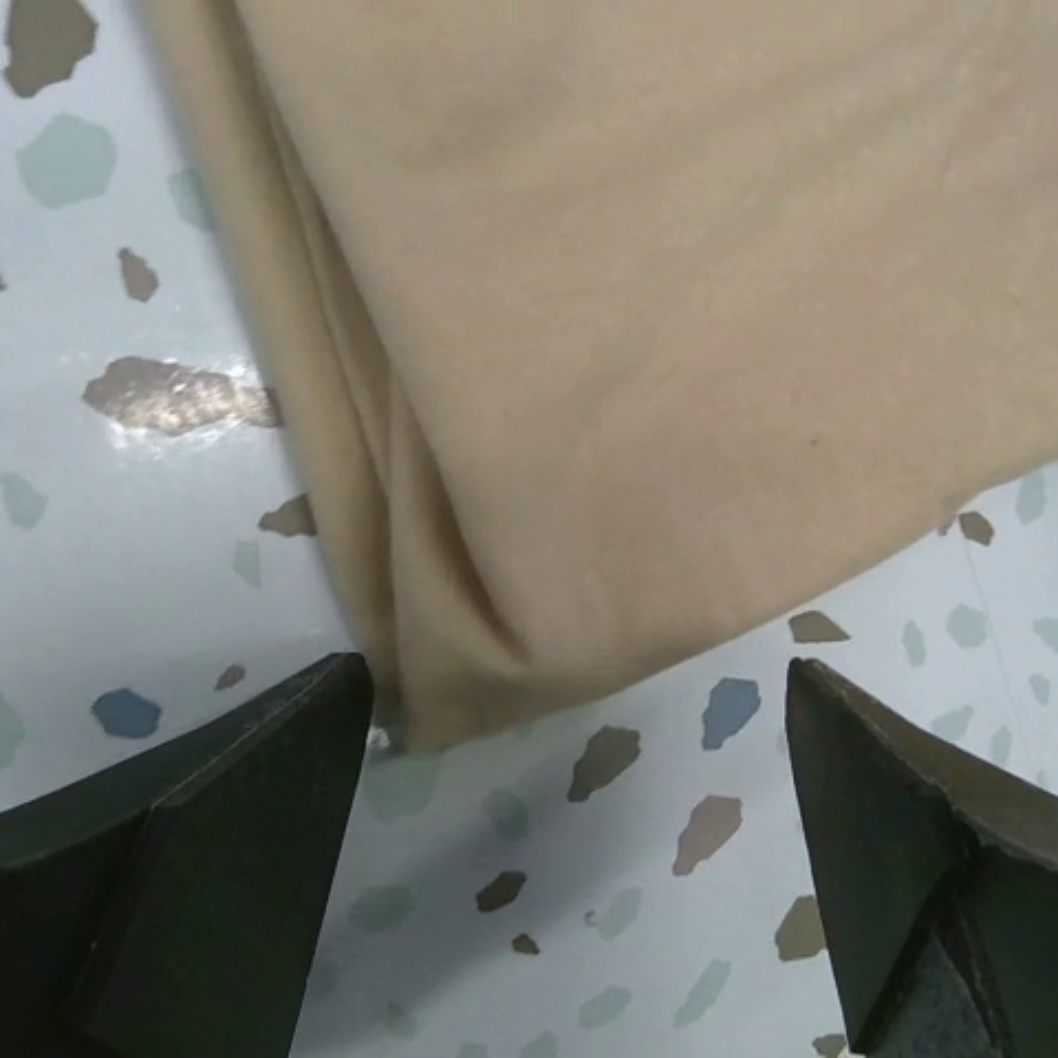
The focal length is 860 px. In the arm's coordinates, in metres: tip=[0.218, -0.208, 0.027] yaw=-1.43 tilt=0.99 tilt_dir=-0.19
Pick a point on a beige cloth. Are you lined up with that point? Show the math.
Beige cloth: at (655, 307)
Where the gripper would land if it went straight down: (569, 676)
Error right in the picture ~ 0.020 m
Error up in the picture ~ 0.071 m
Picture right, in the arm's axes = (cos(yaw), sin(yaw)) = (cos(-1.43), sin(-1.43)) = (0.140, -0.990)
Picture up, in the arm's axes = (-sin(yaw), cos(yaw)) = (0.990, 0.140)
Move = error right * picture right + error up * picture up = 0.020 * (0.140, -0.990) + 0.071 * (0.990, 0.140) = (0.073, -0.010) m
Goal = tip + move = (0.218, -0.208) + (0.073, -0.010) = (0.291, -0.218) m
Distance to move = sqrt(0.073**2 + (-0.010)**2) = 0.074 m
Lined up (within 0.02 m)? 0.074 >= 0.02, so no
